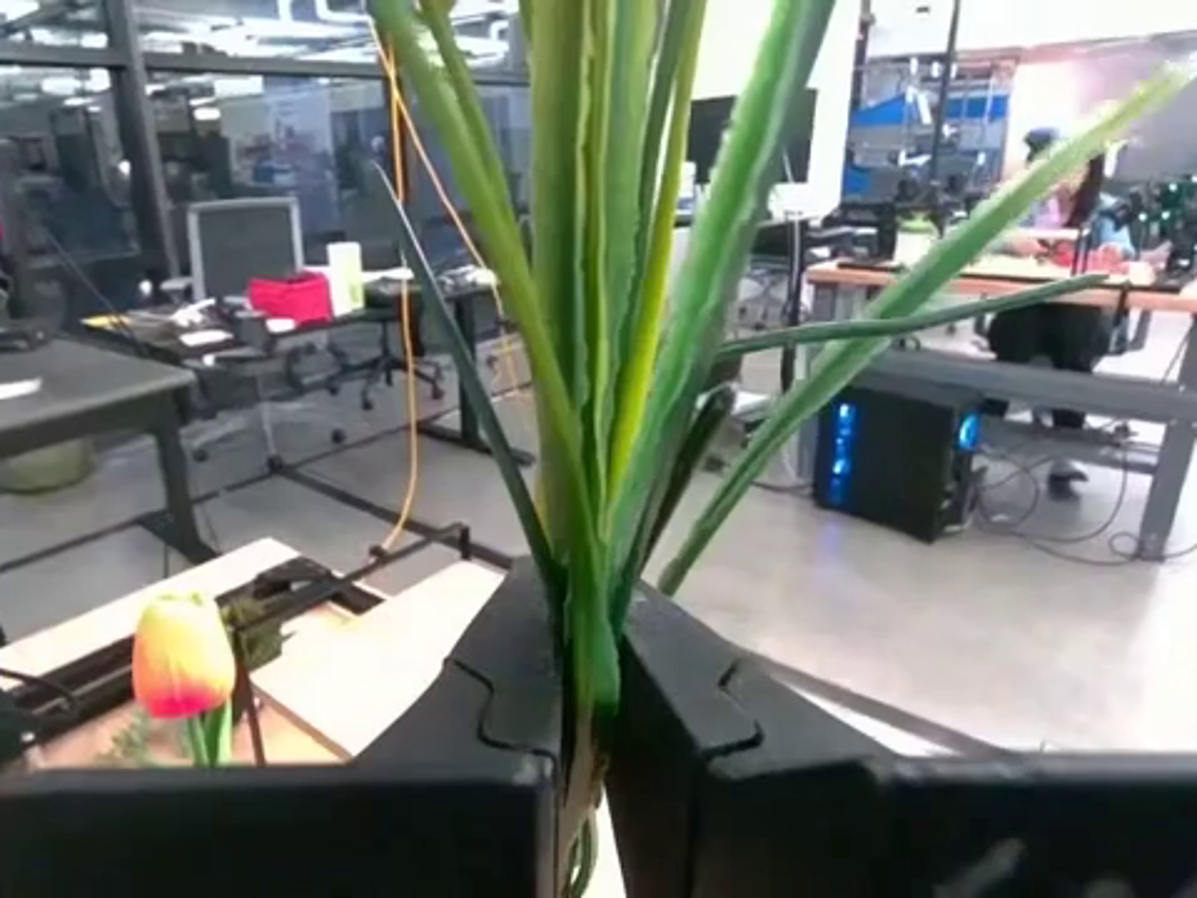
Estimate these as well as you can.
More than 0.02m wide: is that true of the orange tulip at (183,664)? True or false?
true
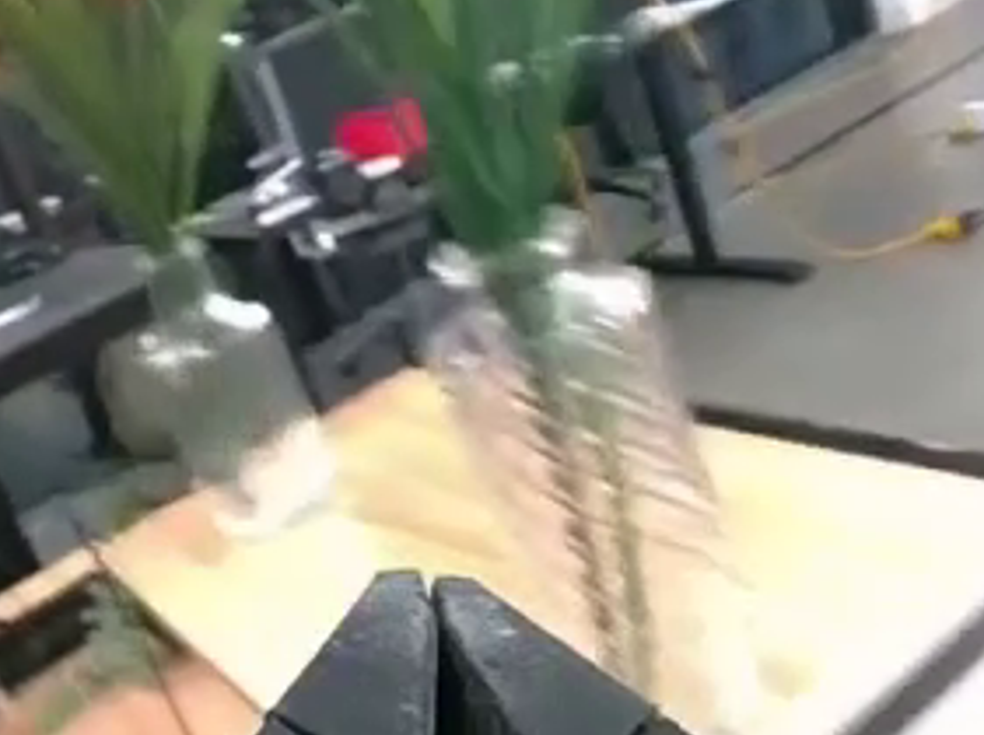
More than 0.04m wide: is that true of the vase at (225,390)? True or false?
true
